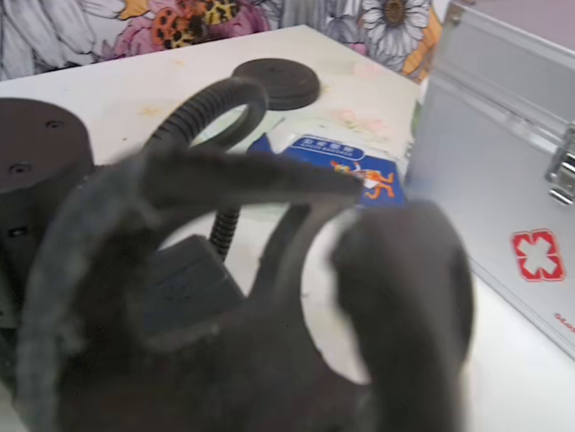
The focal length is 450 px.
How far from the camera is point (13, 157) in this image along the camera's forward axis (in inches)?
6.05

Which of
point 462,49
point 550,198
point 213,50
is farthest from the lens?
point 213,50

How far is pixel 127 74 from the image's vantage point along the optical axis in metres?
0.569

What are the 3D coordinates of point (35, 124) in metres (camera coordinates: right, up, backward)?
(-0.093, 0.031, -0.170)

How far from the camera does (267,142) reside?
1.315ft

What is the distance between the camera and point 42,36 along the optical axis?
594 millimetres

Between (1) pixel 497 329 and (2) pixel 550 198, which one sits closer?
(2) pixel 550 198

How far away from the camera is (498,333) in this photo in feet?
0.987

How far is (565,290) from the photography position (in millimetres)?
278

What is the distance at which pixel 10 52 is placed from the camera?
0.584m

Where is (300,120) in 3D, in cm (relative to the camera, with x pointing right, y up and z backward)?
(1.5, 9.9, -50.9)

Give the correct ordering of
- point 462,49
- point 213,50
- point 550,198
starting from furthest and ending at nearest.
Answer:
point 213,50 > point 462,49 > point 550,198

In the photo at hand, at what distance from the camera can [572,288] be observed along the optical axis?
0.274 meters

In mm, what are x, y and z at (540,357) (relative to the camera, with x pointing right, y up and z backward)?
(169, -88, -288)

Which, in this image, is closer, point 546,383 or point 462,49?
point 546,383

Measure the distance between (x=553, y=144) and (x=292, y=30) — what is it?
534mm

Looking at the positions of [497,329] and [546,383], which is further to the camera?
[497,329]

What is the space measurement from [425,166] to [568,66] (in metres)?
0.127

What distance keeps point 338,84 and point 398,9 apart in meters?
0.160

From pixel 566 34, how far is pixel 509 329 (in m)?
0.178

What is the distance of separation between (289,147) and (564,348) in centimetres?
25.6

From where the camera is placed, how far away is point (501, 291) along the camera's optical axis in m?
0.322

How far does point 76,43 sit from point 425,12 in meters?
0.471
